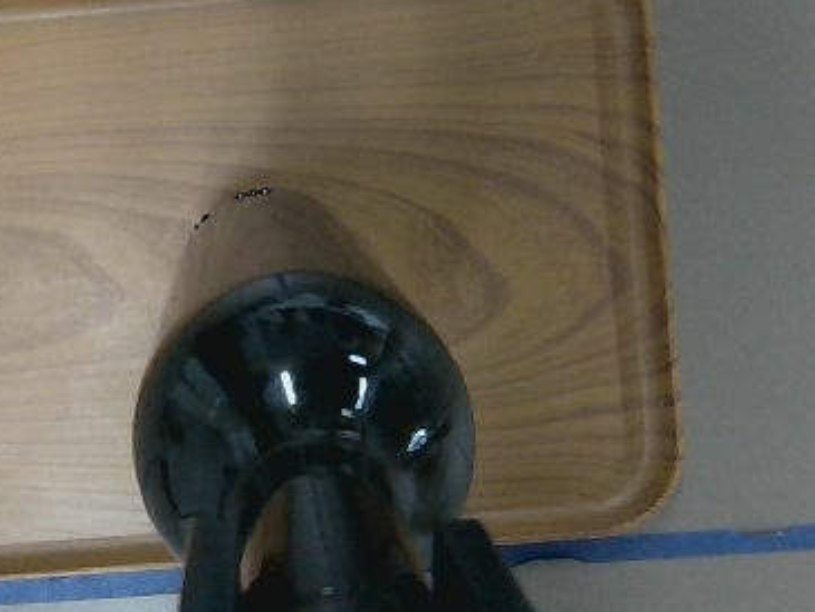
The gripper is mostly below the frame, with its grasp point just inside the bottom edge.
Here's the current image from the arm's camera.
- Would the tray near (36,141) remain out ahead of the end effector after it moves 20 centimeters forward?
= Yes.
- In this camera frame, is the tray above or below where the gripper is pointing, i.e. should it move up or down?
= up
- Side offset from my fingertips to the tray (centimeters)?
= left: 9.8
